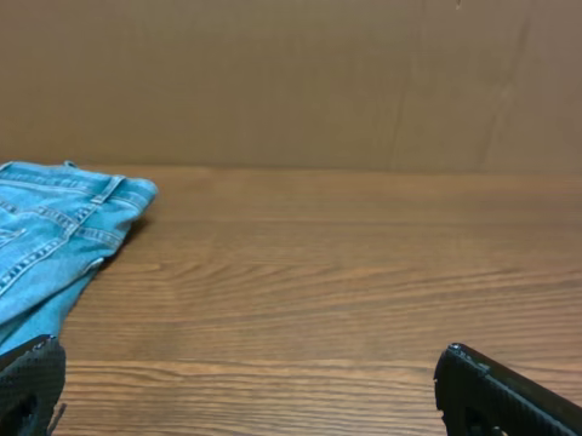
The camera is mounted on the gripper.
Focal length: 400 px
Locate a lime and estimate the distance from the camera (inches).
No lime in view, so I can't say.
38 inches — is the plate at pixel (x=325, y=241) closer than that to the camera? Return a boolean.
I can't tell, because I don't see any plate.
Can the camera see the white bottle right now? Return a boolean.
false
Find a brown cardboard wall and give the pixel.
(x=264, y=79)
